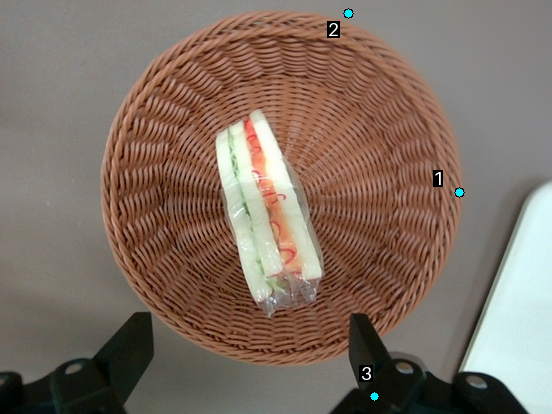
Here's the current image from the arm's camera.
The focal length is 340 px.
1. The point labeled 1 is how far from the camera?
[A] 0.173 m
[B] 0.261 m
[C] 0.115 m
B
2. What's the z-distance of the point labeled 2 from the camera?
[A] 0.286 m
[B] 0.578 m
A
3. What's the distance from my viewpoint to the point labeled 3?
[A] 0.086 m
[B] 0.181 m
A
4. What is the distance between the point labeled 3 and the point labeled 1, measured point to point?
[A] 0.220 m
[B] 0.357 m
A
